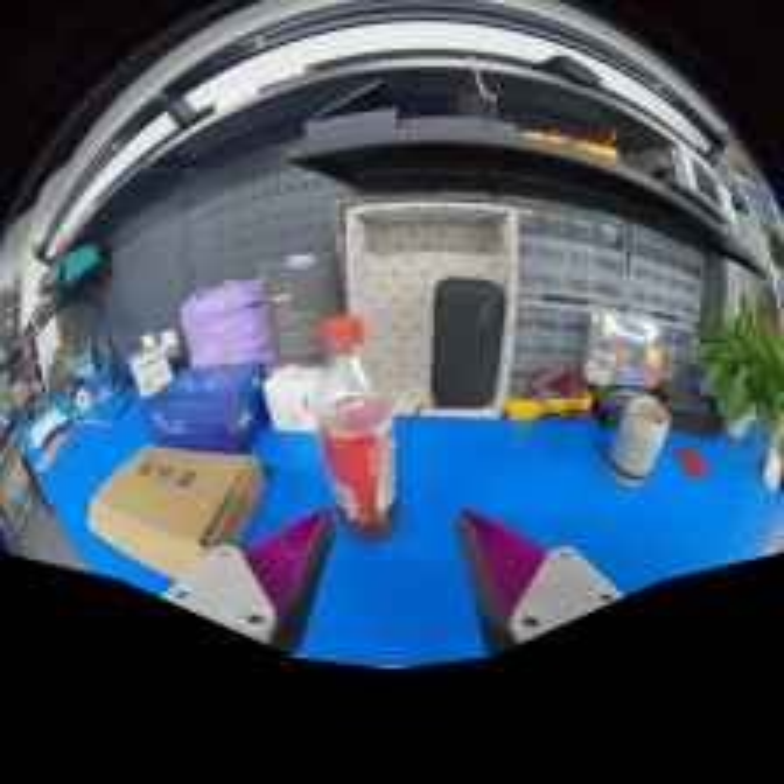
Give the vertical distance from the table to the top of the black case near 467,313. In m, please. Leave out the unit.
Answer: 0.224
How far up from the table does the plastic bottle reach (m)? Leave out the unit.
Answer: 0.227
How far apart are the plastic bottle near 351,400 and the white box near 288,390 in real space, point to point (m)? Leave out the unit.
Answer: 0.281
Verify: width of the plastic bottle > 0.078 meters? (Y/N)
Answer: N
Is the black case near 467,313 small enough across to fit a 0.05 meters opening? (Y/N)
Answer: N
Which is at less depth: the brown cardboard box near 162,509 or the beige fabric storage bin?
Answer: brown cardboard box
